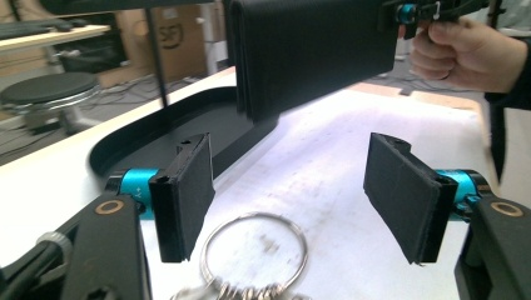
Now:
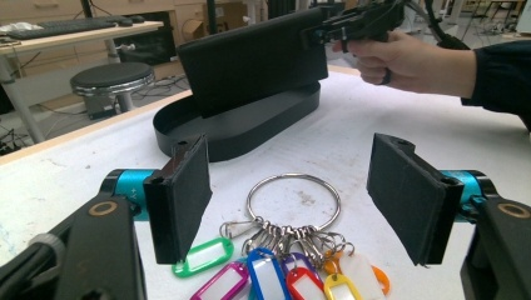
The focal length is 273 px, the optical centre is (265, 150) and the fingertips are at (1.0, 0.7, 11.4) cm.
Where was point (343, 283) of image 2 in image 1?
out of view
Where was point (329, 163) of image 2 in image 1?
[293, 195]
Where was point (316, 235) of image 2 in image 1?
[281, 298]
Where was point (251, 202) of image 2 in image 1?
[208, 256]
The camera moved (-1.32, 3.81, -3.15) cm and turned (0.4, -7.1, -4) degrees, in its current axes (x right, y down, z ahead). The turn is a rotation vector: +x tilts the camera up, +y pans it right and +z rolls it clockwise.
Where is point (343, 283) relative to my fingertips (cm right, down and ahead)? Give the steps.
Match in image 1: out of view, so can't triangulate
Estimated depth ≈ 18.2 cm
Right of the camera ≈ 5.3 cm
Down from the camera ≈ 9.0 cm
Offset = (right, down, depth) - fingertips = (5.3, 9.0, 18.2) - (1.0, 0.7, 11.4) = (4.3, 8.3, 6.8) cm
Is that point where the fingertips would close? no
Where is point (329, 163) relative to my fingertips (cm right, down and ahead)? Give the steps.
Match in image 1: (293, 195)
Lens distortion: small
Without the rotation = (293, 195) rotated by (-0.4, 7.1, 4) degrees = (324, 201)
Disparity in y = 201 - 163 = 38 px
Pixels from centre = 201 - 150 = 51 px
Depth = (focal length · move down - pixels from centre · move ahead) / disparity = (273 · 3.81 - 51 · (-3.15)) / 38 = (1040.13 - (-160.65)) / 38 = 1200.78 / 38 = 31.6 cm
Right of the camera = (x - centre x) · depth / focal length = (329 - 265) · 31.6 / 273 = 7.4 cm
Down from the camera = (y - centre y) · depth / focal length = (163 - 150) · 31.6 / 273 = 1.5 cm
Offset = (right, down, depth) - fingertips = (7.4, 1.5, 31.6) - (1.0, 0.7, 11.4) = (6.4, 0.8, 20.2) cm
Is that point where the fingertips would close? no
